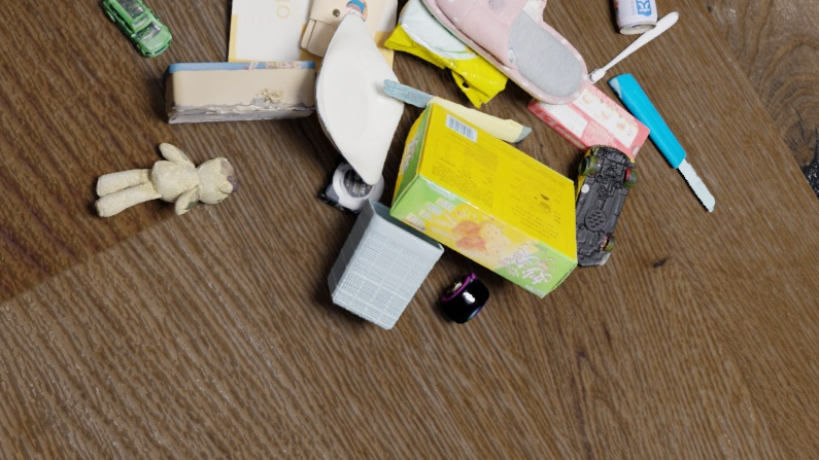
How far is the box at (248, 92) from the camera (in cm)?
107.6
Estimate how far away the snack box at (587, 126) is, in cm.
122.8
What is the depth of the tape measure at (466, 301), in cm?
111.0
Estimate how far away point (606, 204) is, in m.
1.169
